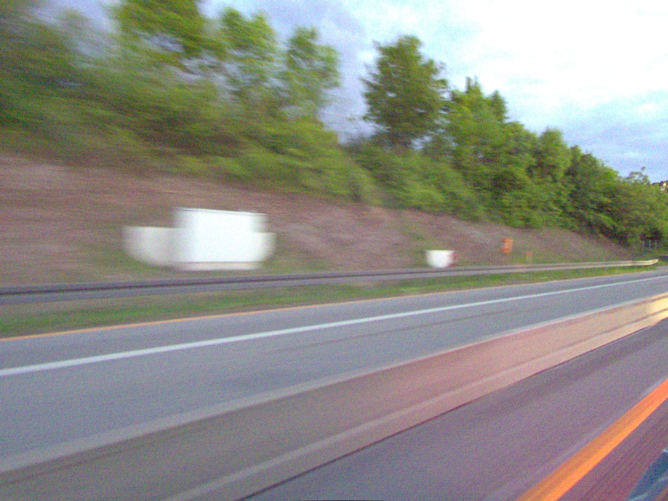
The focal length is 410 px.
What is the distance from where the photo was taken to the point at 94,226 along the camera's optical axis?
44.3ft

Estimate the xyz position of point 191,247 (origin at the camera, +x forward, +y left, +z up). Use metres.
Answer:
(13.16, 4.50, 0.08)

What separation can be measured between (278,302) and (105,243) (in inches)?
259

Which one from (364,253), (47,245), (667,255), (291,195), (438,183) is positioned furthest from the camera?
(667,255)

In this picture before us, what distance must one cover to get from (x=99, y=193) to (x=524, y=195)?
29.9 metres

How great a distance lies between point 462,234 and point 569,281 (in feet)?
27.4

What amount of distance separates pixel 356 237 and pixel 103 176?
10.9 meters

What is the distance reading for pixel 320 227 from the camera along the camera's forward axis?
19.4 meters

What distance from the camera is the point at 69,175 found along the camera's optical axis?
15.6 meters

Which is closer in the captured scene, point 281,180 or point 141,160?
point 141,160

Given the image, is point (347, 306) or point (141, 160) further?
point (141, 160)

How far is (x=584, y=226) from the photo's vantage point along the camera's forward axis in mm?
41299

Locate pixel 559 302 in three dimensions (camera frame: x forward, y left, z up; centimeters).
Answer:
(1134, -623, -137)

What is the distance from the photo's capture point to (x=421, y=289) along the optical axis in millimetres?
13554

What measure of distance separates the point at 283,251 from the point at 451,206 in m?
16.0

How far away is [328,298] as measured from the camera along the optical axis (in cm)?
1126

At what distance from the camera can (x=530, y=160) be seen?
36.0m

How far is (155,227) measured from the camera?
46.5 ft

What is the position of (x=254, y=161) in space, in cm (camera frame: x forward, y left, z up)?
(2039, 390, 420)

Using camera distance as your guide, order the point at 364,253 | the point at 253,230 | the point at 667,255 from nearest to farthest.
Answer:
the point at 253,230 → the point at 364,253 → the point at 667,255

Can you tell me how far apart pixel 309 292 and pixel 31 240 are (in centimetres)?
793

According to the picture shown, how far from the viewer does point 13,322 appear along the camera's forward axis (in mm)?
7308
